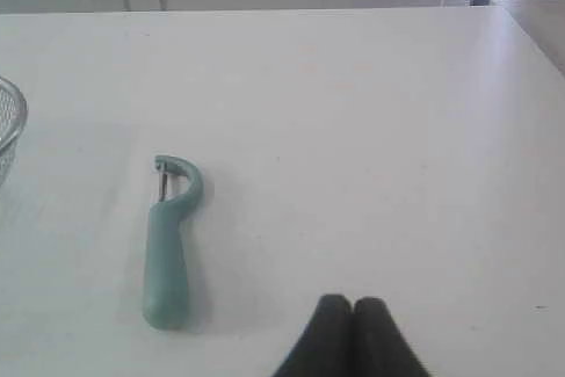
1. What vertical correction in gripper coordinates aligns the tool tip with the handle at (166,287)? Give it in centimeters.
8.7 cm down.
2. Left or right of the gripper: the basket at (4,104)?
Left.
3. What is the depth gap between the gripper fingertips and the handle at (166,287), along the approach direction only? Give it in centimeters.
17.1 cm.
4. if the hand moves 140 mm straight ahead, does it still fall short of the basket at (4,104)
Yes.
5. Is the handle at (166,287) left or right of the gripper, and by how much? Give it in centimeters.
9.8 cm left.
